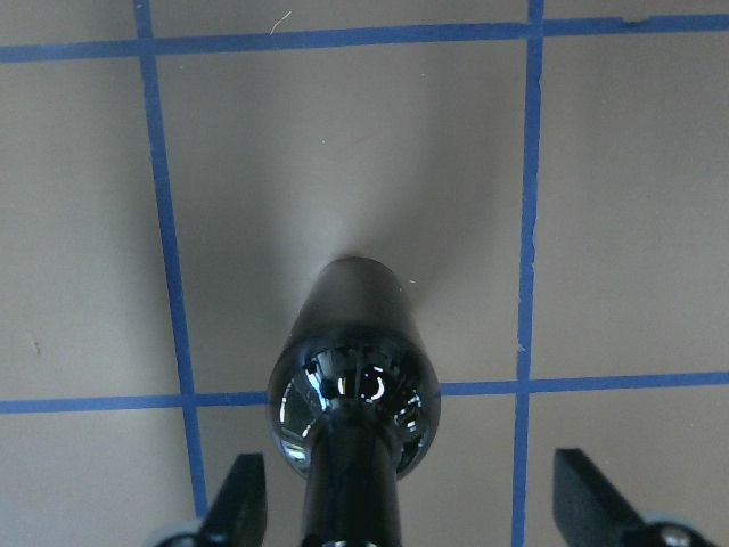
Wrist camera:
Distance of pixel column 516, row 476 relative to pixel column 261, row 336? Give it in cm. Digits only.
21.6
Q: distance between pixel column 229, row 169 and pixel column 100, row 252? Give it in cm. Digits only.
10.6
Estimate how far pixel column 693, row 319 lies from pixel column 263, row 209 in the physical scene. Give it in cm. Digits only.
30.7
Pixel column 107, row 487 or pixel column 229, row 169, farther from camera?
pixel column 107, row 487
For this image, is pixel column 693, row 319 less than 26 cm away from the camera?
no
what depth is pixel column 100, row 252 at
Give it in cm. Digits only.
35.4
